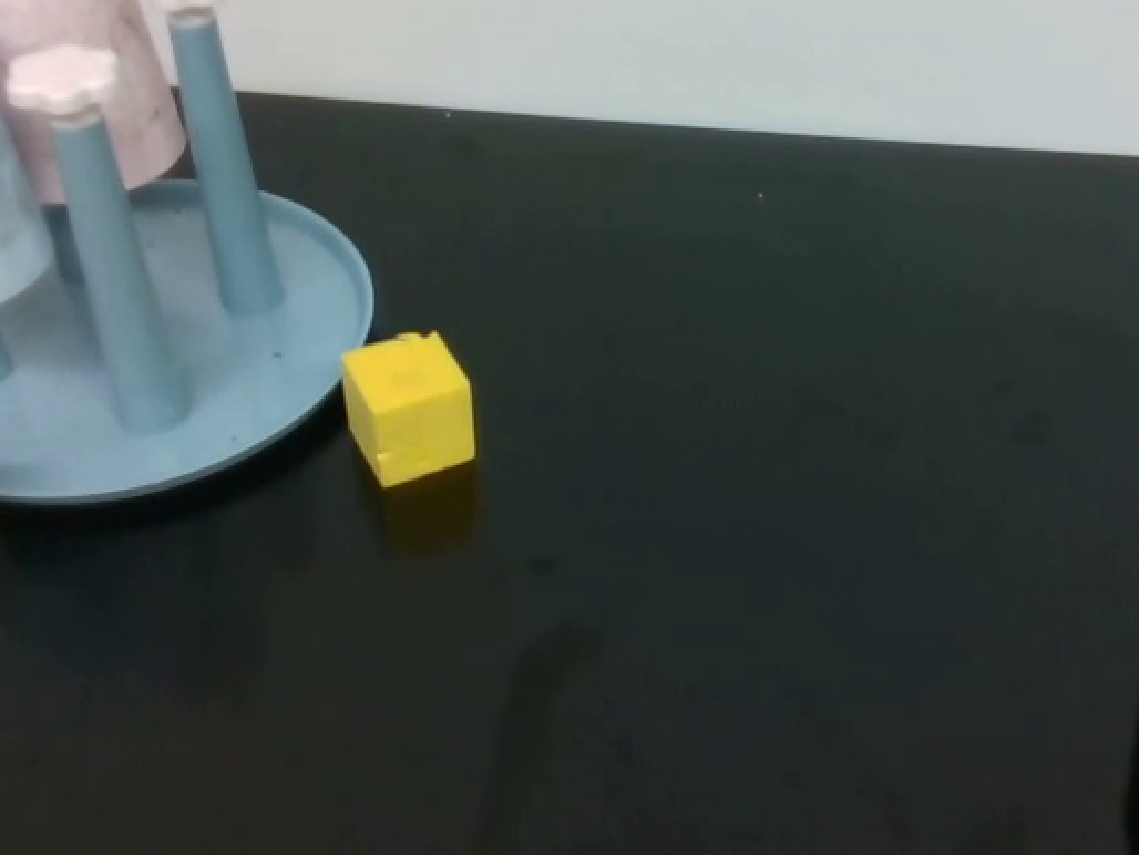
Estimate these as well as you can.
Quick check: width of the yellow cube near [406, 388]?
44 millimetres

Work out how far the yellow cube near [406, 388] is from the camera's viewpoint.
440 millimetres

